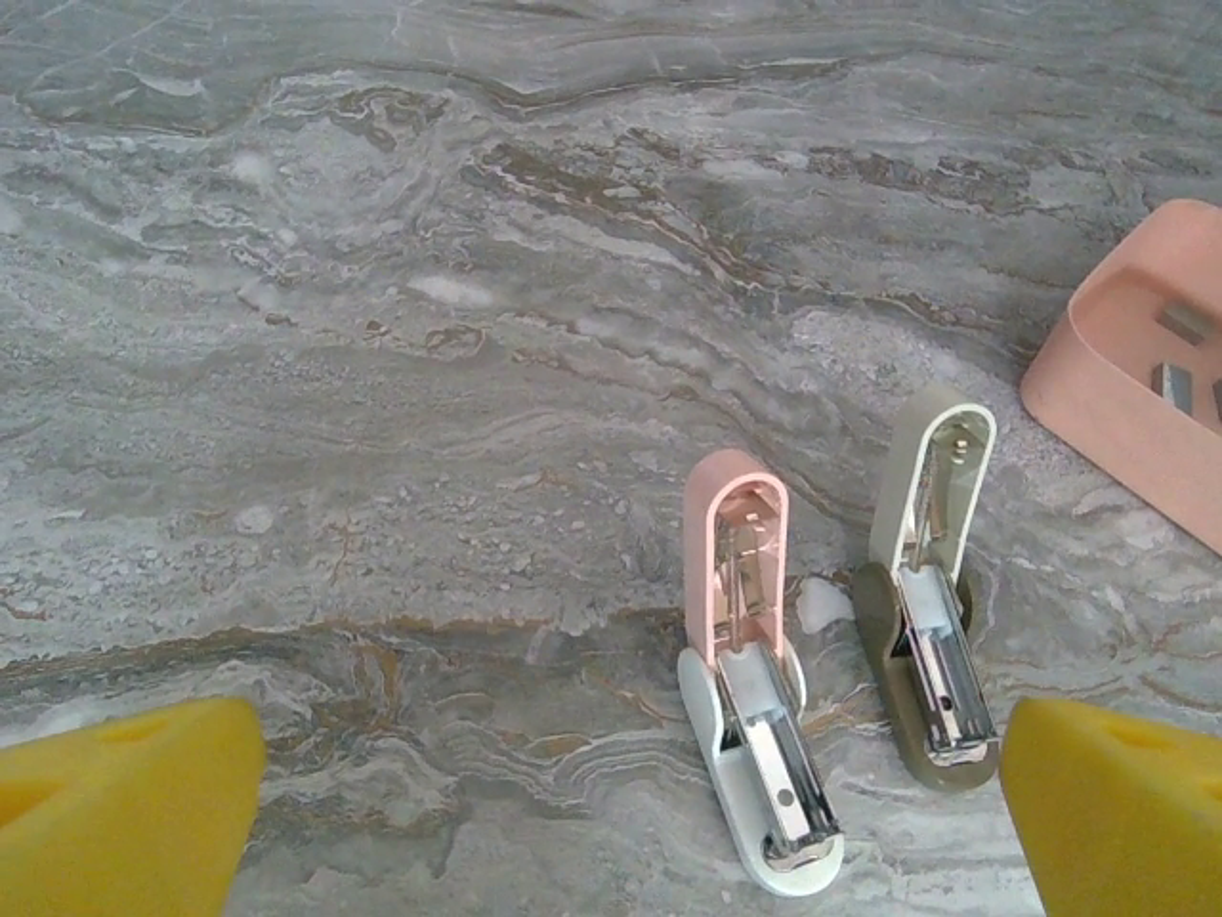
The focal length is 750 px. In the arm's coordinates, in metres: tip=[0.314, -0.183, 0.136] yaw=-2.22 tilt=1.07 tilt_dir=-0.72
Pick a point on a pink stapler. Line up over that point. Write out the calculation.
Pink stapler: pixel (739, 669)
Spot straight below the gripper: (565, 868)
Error right in the picture ~ 0.044 m
Error up in the picture ~ 0.047 m
Picture right, in the arm's axes = (cos(yaw), sin(yaw)) = (cos(-2.22), sin(-2.22)) = (-0.605, -0.797)
Picture up, in the arm's axes = (-sin(yaw), cos(yaw)) = (0.797, -0.605)
Move = error right * picture right + error up * picture up = 0.044 * (-0.605, -0.797) + 0.047 * (0.797, -0.605) = (0.011, -0.064) m
Target = tip + move = (0.314, -0.183) + (0.011, -0.064) = (0.325, -0.247) m
Distance to move = sqrt(0.011**2 + (-0.064)**2) = 0.065 m
Lined up already (within 0.02 m)? 0.065 >= 0.02, so no
